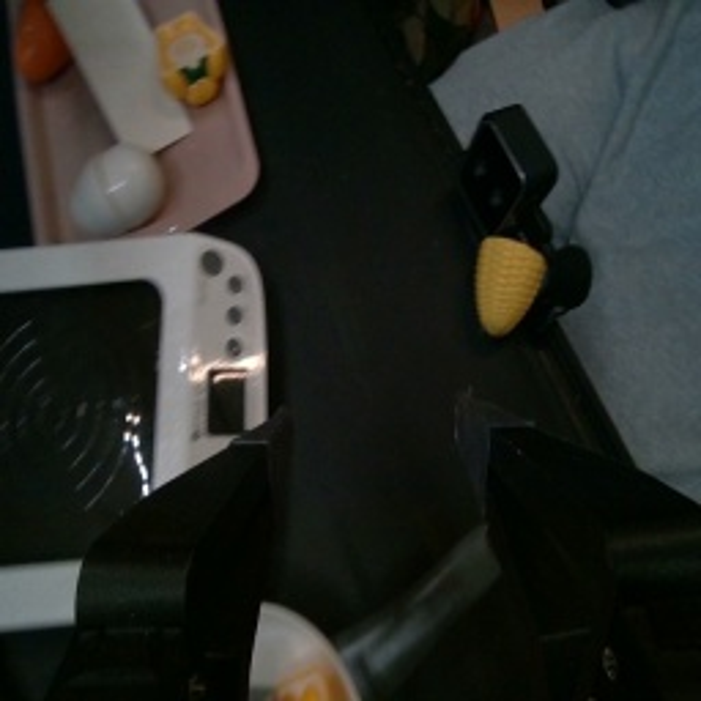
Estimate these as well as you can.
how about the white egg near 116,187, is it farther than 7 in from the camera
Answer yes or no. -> Yes.
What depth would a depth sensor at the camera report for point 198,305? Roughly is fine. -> Close to 10 in.
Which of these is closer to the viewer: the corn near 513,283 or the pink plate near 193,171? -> Going with the corn.
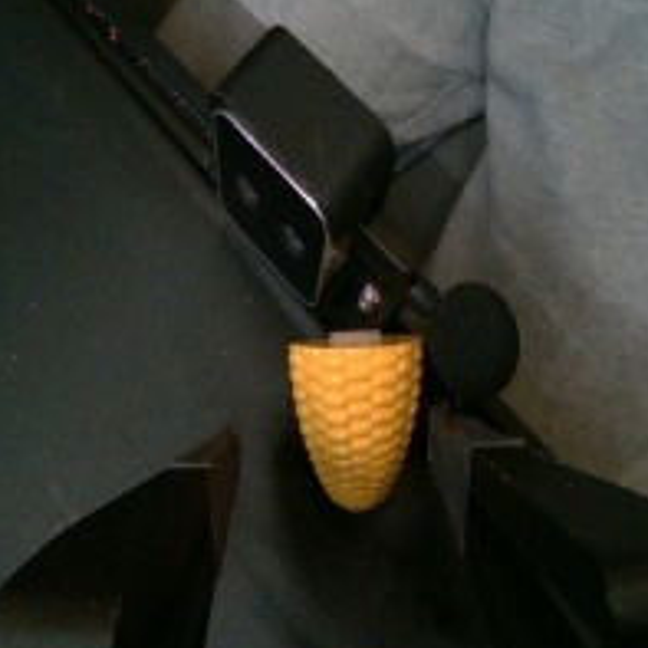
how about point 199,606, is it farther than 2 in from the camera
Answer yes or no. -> Yes.
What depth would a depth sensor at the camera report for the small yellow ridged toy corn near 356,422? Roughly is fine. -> Close to 5 in.
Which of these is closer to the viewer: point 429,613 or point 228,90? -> Going with point 228,90.
